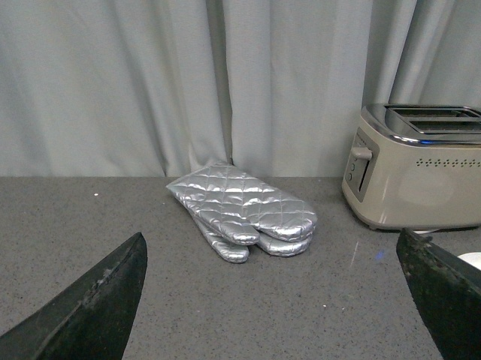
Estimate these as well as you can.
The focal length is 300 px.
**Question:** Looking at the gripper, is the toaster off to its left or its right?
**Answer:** right

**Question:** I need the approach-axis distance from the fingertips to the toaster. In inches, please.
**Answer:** 12.9

